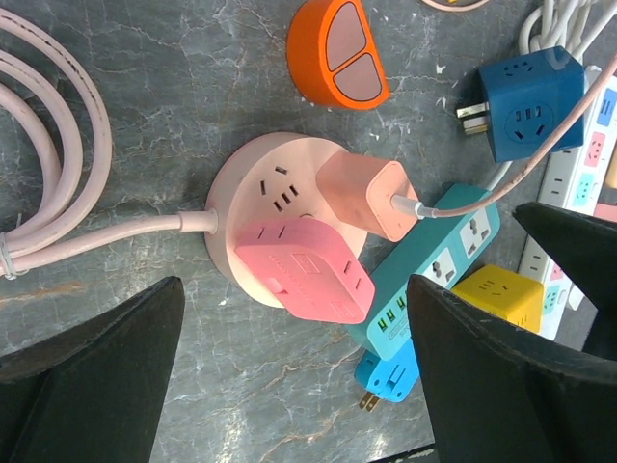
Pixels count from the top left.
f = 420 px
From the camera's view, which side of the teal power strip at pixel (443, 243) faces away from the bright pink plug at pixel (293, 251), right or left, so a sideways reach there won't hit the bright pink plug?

Right

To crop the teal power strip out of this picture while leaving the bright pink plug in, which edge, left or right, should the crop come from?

Right

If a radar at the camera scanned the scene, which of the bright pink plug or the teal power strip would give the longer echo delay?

The teal power strip

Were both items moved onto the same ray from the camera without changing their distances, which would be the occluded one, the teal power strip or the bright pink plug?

The teal power strip

